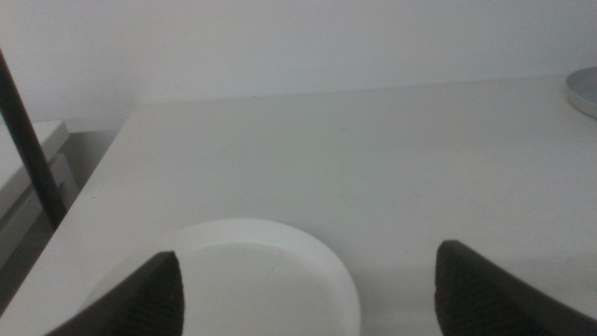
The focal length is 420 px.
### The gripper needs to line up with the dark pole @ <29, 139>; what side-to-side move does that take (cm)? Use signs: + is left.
+24.6

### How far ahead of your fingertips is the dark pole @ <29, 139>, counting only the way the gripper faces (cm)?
26.9

